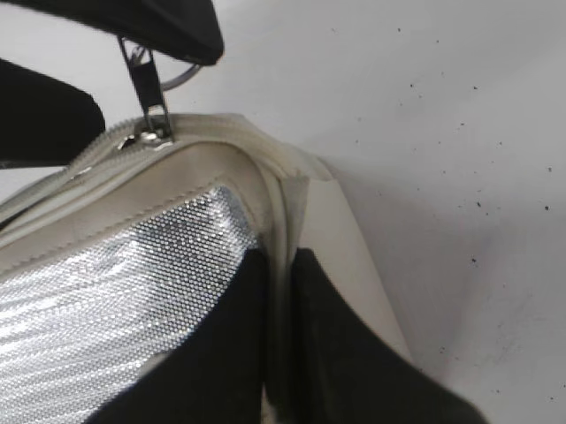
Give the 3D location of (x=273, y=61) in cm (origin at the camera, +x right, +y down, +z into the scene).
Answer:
(-0.5, -6.2, 20.0)

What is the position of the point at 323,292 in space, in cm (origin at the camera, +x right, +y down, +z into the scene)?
(0.8, 2.1, 9.3)

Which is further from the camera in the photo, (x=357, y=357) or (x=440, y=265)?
(x=440, y=265)

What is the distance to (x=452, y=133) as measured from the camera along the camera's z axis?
0.183 metres

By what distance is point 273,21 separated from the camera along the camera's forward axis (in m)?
0.199

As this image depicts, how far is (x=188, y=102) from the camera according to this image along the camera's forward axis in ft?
0.690

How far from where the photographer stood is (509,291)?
0.180 meters

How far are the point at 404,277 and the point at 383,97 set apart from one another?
7.9 centimetres

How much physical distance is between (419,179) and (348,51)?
0.210 ft

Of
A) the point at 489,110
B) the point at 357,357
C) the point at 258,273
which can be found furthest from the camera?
the point at 489,110

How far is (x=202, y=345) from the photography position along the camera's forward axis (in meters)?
0.075

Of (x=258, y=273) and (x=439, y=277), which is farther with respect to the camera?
(x=439, y=277)

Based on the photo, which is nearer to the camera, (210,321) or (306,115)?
(210,321)

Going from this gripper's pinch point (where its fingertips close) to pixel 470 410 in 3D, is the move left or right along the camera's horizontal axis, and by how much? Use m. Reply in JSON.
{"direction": "right", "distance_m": 0.025}

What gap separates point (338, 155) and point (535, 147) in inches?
3.10

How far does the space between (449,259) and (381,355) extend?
12.5 cm

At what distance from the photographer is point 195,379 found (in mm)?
65

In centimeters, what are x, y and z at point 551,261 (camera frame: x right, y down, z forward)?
(10.7, 2.7, 17.6)

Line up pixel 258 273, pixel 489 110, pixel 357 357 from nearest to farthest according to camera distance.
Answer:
pixel 357 357 → pixel 258 273 → pixel 489 110

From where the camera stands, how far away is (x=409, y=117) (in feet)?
0.612

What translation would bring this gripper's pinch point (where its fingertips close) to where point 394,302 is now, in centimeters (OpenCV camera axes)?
(4.9, 2.1, 7.0)

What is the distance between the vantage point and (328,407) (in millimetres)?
57

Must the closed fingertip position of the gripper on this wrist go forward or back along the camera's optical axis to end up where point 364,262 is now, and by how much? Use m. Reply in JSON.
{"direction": "forward", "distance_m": 0.066}

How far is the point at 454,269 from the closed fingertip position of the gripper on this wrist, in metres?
0.097

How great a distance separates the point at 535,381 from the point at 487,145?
100 mm

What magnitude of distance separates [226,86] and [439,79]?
0.312 feet

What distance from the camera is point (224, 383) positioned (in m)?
0.064
